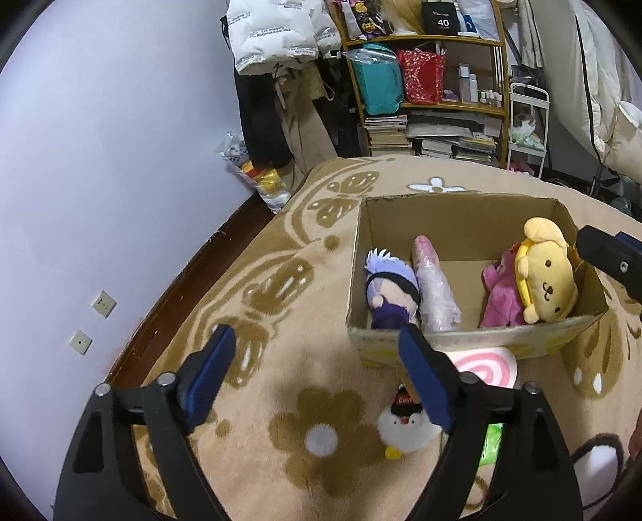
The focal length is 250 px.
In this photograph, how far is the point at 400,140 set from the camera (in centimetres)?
99.8

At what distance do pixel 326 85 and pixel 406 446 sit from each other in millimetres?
1275

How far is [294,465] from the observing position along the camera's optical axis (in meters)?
0.18

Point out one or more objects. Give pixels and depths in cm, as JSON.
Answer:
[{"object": "rug", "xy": [281, 281], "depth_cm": 35.6}, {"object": "plastic-wrapped pink toy", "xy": [435, 293], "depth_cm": 21.9}, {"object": "cardboard box", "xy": [462, 213], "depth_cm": 23.0}]

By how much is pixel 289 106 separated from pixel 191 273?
885mm

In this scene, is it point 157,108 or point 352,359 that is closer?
point 352,359

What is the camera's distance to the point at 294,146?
106.3 cm

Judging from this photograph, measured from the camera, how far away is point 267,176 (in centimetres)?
112.0

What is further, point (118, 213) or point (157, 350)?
point (157, 350)

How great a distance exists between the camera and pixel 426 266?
23.8cm

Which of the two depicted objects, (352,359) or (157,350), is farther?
(157,350)

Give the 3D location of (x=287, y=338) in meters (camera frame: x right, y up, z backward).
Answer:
(-0.036, -0.093, -0.290)

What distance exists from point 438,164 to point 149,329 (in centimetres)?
123.0

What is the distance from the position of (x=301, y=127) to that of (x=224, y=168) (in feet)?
1.41

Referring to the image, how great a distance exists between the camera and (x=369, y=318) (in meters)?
0.22

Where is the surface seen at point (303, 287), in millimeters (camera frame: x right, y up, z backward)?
(-19, -36, -337)

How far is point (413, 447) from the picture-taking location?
16.2 cm

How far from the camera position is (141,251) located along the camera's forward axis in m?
0.85
